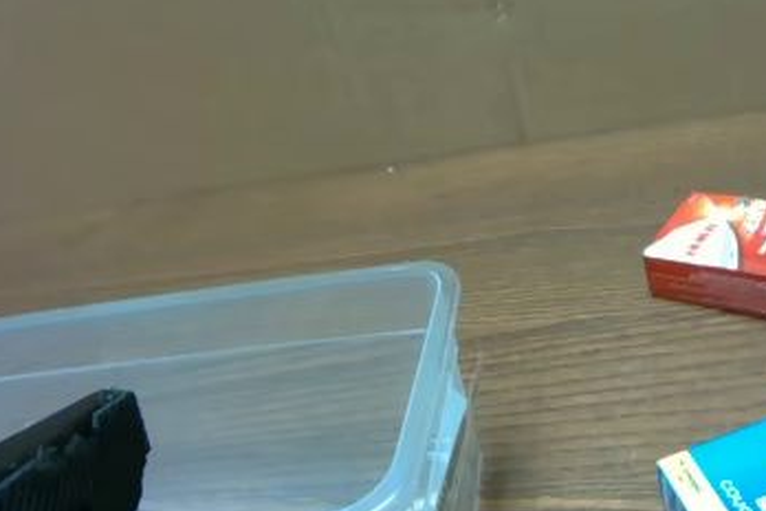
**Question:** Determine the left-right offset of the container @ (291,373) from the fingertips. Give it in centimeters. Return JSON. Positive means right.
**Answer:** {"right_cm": -9}

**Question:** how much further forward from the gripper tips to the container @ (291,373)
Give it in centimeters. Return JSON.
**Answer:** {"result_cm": 20}

